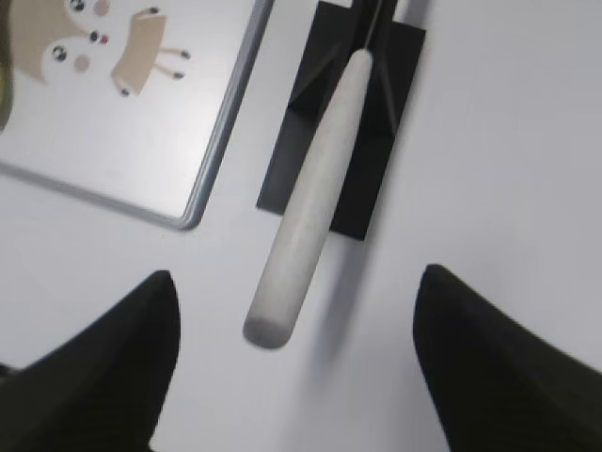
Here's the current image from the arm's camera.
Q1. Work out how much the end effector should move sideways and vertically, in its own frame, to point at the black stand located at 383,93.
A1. Right: 1.9 in / up: 1.1 in.

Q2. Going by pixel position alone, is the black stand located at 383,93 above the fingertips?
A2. Yes.

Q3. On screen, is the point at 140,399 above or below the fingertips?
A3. Below.

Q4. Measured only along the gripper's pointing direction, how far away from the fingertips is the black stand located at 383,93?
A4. Around 5.7 in.

